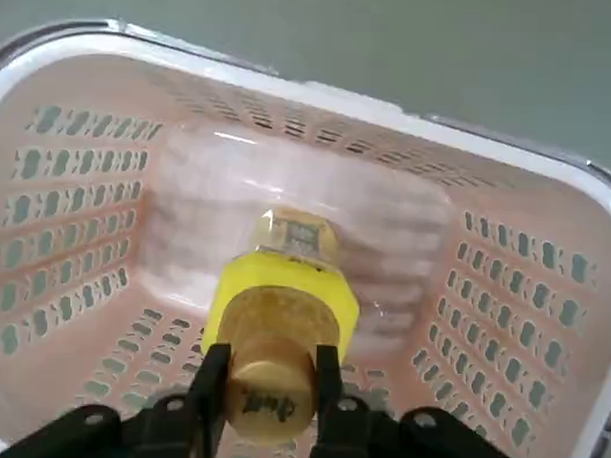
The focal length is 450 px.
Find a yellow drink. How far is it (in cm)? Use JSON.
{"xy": [279, 310], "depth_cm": 16.4}
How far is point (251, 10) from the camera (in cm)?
32.6
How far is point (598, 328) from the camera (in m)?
0.195
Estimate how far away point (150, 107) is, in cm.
26.9
